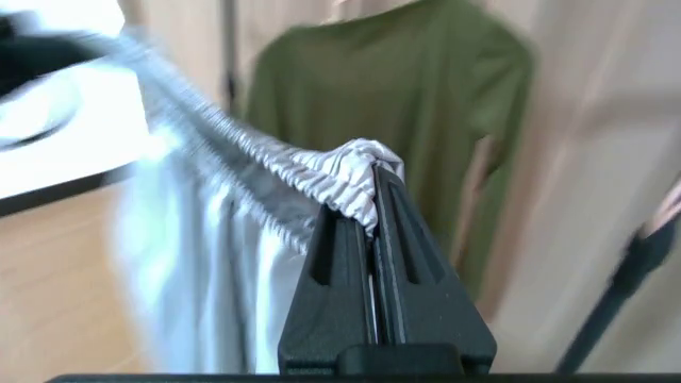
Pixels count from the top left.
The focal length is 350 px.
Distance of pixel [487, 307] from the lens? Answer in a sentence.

The distance between the lens and pixel [487, 307] is 750 mm.

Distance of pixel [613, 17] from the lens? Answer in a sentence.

The distance between the lens and pixel [613, 17] is 434 mm.

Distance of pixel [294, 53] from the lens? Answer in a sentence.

The distance between the lens and pixel [294, 53] is 436 mm.

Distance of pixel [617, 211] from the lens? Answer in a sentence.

The distance between the lens and pixel [617, 211] is 533 mm.

